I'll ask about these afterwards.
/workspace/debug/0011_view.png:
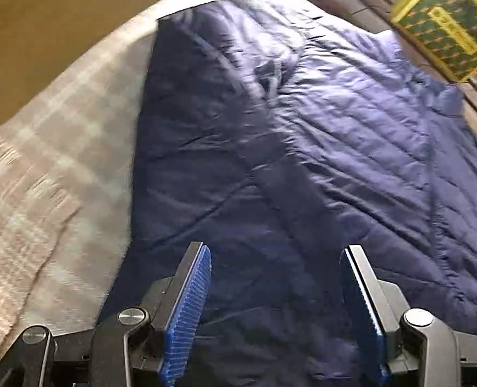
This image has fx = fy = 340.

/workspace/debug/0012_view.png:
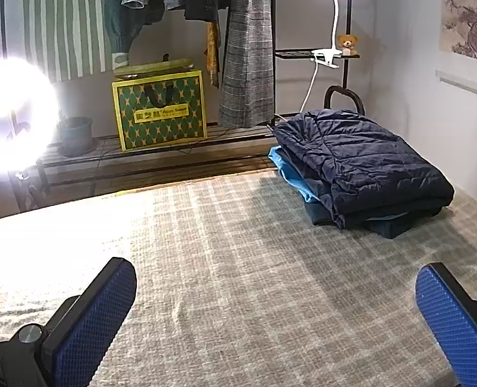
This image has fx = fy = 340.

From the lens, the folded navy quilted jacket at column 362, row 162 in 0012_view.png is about 646 mm away.
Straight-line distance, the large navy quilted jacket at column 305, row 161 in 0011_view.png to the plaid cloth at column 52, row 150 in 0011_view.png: 237 mm.
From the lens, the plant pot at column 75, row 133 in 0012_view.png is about 1234 mm away.
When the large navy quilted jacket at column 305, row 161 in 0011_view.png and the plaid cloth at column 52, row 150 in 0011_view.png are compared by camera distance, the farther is the large navy quilted jacket.
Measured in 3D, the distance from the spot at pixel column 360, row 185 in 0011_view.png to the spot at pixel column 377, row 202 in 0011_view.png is 25 mm.
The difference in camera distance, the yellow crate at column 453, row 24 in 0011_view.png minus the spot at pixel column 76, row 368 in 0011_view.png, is 749 mm.
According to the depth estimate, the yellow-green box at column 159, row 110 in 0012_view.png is 1210 mm from the camera.
